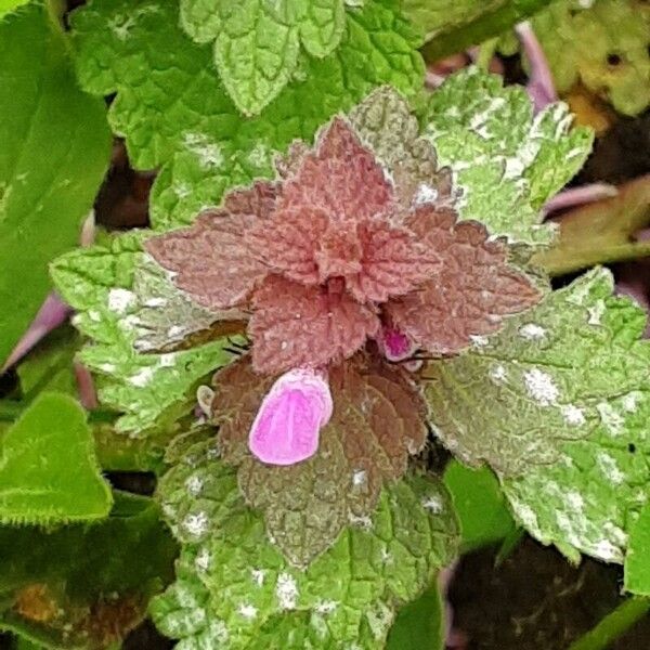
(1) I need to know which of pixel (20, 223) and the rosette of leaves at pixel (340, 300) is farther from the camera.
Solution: Pixel (20, 223).
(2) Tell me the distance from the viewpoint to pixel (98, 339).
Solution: 147 mm.
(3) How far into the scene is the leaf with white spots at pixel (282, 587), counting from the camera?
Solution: 145 mm.
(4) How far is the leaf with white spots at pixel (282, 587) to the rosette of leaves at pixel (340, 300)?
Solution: 25 mm.
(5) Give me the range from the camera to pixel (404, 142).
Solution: 138 mm.
